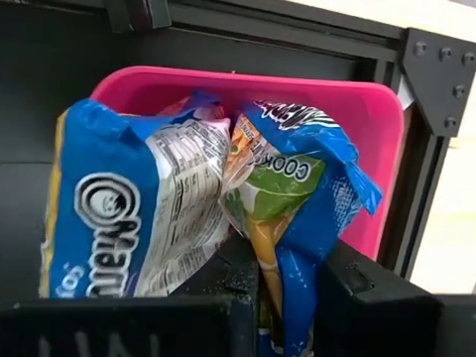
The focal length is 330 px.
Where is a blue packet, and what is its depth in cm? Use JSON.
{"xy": [298, 188], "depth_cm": 7.6}
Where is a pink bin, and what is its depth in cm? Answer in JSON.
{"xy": [140, 89], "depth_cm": 12.9}
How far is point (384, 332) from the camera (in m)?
0.048
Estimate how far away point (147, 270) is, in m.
0.098
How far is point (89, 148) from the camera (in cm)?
7.6
